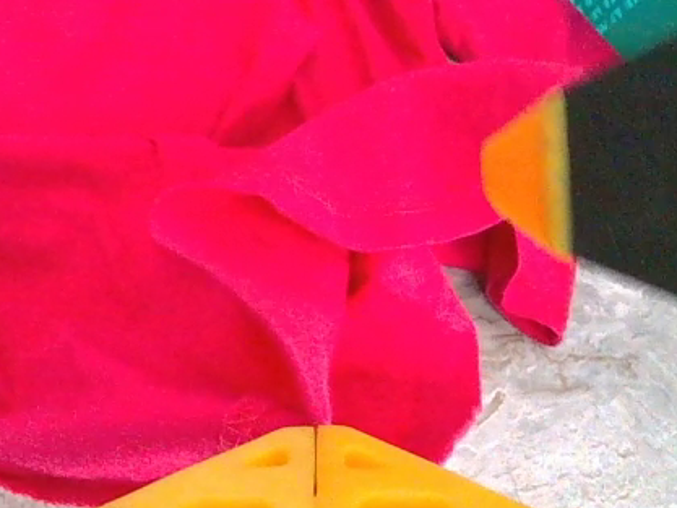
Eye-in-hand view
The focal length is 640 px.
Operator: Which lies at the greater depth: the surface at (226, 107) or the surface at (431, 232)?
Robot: The surface at (226, 107) lies farther out.
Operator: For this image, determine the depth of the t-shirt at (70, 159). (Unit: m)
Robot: The depth is 0.240 m.
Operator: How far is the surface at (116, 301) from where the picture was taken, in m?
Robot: The camera is 0.240 m from the surface at (116, 301).
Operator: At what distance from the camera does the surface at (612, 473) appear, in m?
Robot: Around 0.342 m.
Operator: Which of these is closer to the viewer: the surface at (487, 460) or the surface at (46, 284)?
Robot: The surface at (46, 284), I think.
